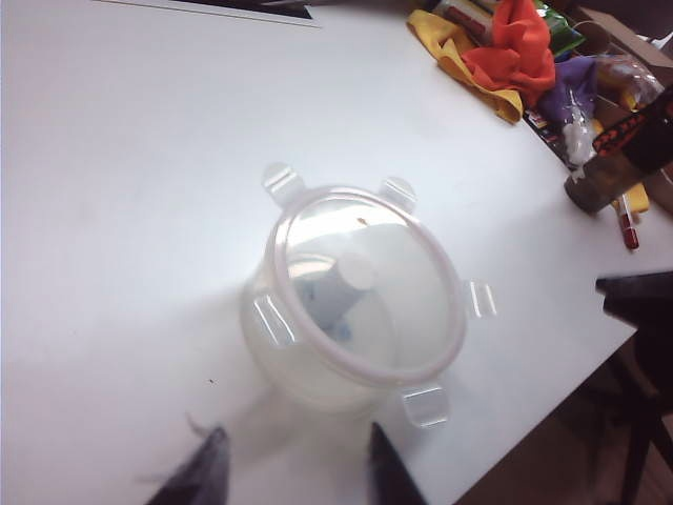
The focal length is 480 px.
The lid at pixel <370, 286>: still ahead of the fingertips after they advance 30 cm in the direction they face? (Y/N) Answer: N.
How far must I translate sideways so my jaws align with the lid at pixel <370, 286>? Answer: Right: 2.5 cm.
